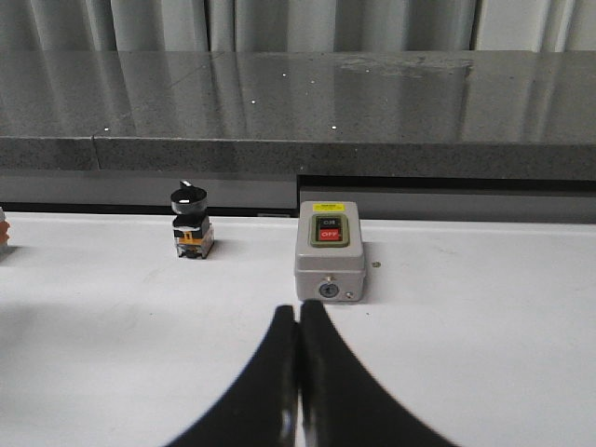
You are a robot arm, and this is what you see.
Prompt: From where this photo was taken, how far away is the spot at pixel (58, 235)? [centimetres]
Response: 51.0 cm

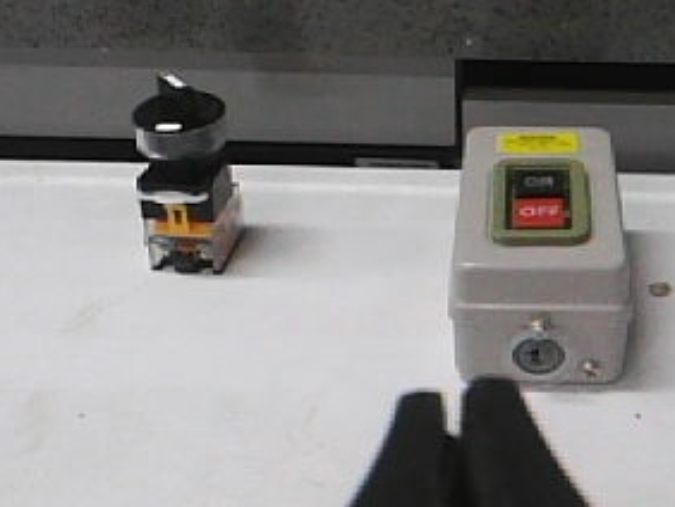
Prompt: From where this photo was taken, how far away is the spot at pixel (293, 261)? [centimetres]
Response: 48.0 cm

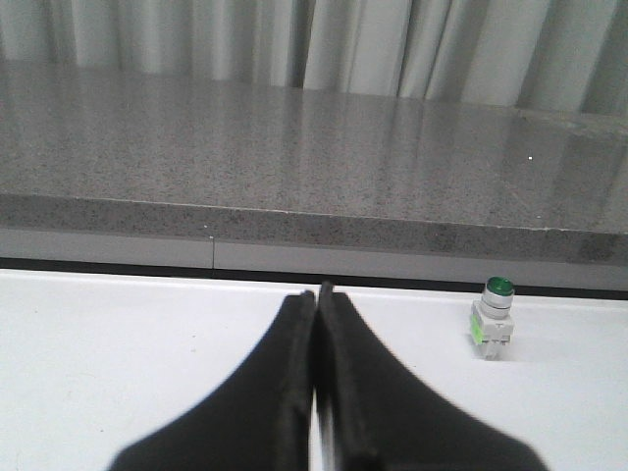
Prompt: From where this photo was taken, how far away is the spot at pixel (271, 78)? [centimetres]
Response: 110.7 cm

